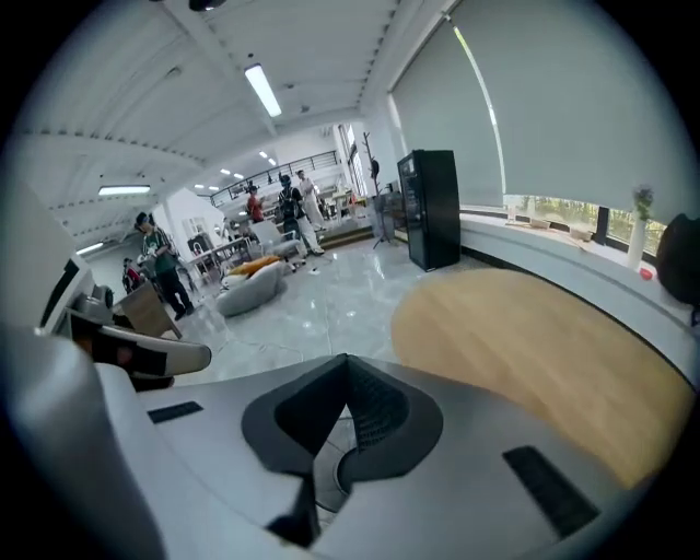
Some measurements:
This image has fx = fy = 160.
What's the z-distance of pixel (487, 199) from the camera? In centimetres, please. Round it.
124 centimetres

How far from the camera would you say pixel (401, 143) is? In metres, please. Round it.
2.24 metres

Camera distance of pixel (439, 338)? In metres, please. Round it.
0.29 metres

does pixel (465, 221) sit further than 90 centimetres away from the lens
yes

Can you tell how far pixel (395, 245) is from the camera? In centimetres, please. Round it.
242 centimetres

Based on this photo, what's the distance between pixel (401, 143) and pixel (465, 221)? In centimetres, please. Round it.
186 centimetres

